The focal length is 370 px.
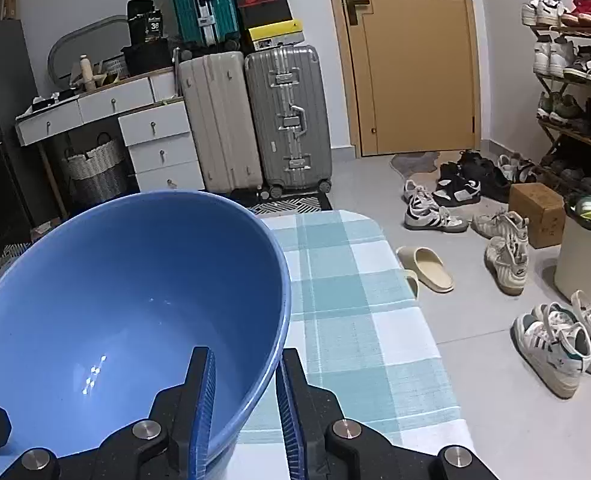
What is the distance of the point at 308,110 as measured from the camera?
166.1 cm

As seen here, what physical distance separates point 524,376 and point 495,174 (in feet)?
3.644

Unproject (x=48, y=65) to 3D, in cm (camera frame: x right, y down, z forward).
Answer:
(-148.8, -114.8, 173.7)

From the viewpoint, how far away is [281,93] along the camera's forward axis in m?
1.611

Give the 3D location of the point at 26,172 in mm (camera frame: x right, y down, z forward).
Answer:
(-1561, -441, 1722)

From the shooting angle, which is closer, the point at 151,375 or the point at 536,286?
the point at 151,375

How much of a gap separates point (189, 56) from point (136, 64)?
0.270 metres

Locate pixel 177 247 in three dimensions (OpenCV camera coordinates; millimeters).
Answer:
(-64, 4, 195)

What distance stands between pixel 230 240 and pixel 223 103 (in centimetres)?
161.3

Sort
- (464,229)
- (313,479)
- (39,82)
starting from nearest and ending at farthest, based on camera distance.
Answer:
(313,479) < (464,229) < (39,82)

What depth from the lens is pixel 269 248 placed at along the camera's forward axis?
149 mm

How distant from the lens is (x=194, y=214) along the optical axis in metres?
0.187

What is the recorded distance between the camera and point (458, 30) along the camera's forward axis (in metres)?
1.939

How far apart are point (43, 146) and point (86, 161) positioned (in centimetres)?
36.4

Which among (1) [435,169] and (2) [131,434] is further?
(1) [435,169]

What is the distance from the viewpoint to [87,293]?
7.49 inches

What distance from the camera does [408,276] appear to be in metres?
1.099

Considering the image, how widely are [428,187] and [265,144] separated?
2.770 ft

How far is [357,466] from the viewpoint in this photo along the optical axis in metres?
0.064

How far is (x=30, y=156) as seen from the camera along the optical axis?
5.757 ft

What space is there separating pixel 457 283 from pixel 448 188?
65.3cm

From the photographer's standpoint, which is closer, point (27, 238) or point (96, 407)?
point (96, 407)

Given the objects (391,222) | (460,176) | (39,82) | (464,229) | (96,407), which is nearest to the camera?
(96,407)
